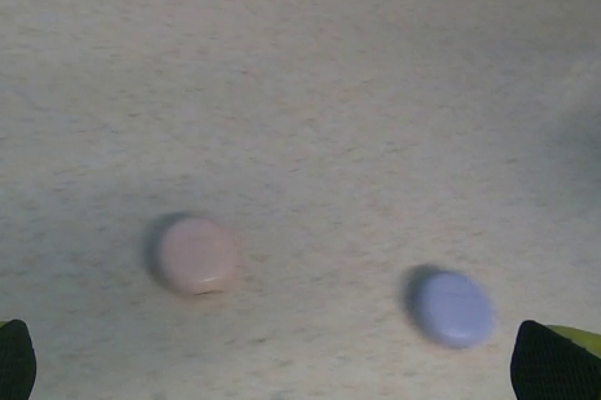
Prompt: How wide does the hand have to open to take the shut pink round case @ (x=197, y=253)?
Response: Best guess: 4.7 centimeters.

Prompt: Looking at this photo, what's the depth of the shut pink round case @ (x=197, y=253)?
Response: I'd say 29.5 centimeters.

